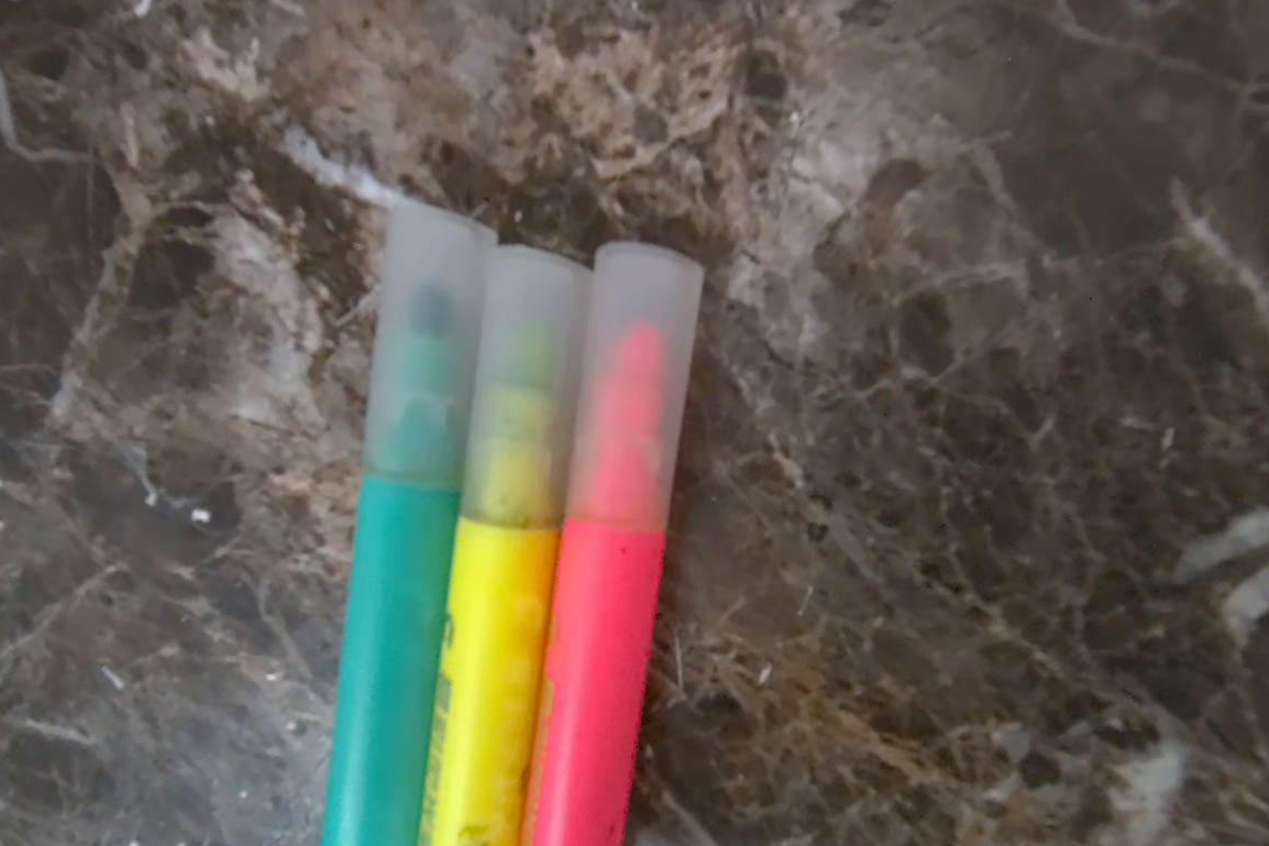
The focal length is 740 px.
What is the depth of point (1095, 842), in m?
0.110
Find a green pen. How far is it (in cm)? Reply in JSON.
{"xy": [439, 249], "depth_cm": 10.2}
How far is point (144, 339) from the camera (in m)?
0.123
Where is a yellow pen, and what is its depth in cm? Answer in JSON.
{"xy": [505, 551], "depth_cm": 10.5}
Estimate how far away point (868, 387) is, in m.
0.109
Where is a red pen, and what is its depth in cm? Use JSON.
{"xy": [644, 290], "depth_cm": 10.0}
